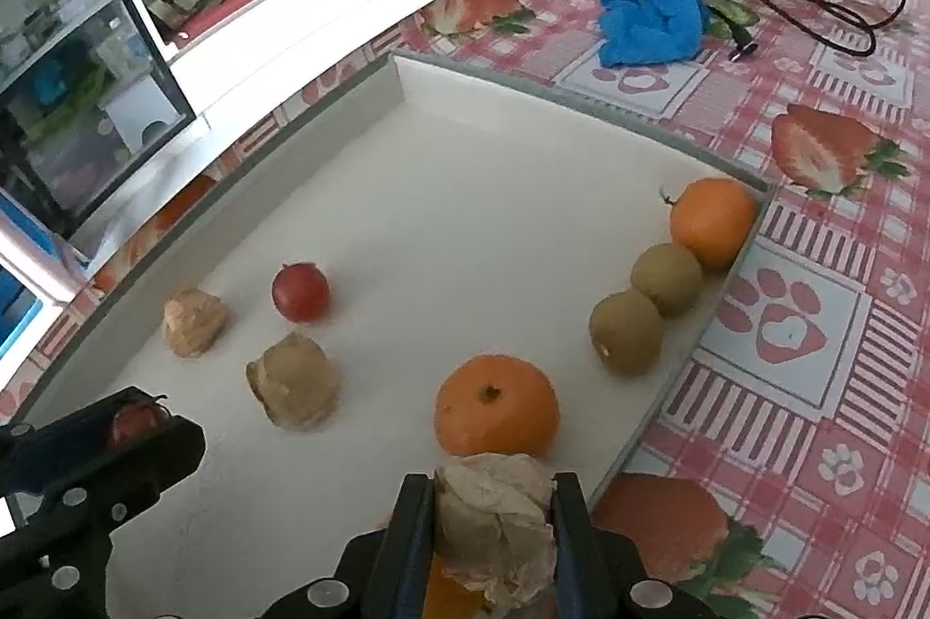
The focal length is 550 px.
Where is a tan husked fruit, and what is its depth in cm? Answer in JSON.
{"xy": [626, 325], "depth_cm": 17.3}
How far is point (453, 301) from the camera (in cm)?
20.9
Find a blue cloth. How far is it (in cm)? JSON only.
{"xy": [650, 20], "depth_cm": 30.2}
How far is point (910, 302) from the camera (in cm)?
18.4
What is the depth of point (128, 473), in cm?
12.0
